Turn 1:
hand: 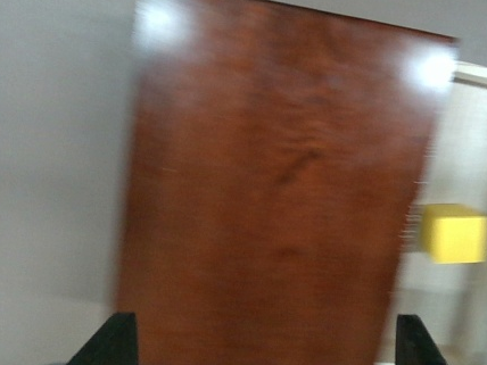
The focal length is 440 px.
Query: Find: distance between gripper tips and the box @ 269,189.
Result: Something like 8.7 inches.
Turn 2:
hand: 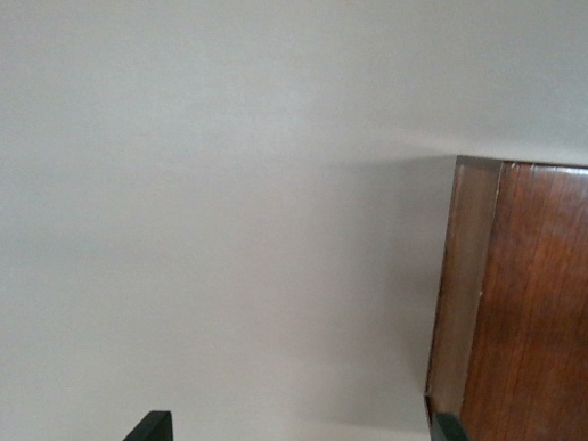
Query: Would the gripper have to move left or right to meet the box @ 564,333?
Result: Going by the photo, right.
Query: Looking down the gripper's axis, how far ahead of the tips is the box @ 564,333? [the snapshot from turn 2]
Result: Around 8.6 inches forward.
